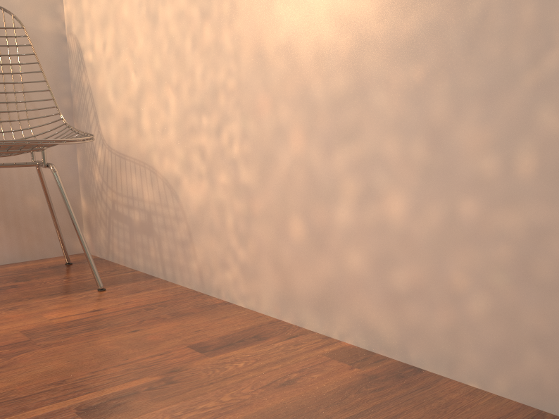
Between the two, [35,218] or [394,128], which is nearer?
[394,128]

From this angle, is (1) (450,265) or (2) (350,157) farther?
(2) (350,157)

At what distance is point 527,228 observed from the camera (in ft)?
3.56

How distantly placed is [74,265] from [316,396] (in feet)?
4.63

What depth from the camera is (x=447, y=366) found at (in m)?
1.23

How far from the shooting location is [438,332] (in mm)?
1242

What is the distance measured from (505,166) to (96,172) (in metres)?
1.65

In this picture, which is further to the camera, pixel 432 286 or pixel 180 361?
pixel 180 361

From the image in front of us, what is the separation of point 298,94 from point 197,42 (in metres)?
0.43

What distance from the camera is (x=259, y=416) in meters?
1.06

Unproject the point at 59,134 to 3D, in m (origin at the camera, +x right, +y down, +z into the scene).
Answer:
(-0.84, -0.28, 2.42)

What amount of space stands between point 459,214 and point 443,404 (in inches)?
14.1

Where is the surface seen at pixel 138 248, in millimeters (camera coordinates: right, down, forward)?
(-495, 138, 2174)

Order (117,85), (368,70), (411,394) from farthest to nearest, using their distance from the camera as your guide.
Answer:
(117,85) → (368,70) → (411,394)

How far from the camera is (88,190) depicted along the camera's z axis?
243cm

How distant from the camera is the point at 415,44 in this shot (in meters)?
1.24

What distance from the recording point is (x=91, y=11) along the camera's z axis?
88.1 inches

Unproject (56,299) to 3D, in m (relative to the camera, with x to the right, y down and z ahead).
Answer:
(-0.66, 0.27, 1.83)

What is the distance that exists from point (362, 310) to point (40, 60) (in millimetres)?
1623

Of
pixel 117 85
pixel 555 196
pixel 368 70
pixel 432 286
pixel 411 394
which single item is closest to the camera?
pixel 555 196

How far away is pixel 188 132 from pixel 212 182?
0.59 ft

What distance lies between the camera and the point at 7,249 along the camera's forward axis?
2.31 m

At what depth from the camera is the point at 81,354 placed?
1373 millimetres
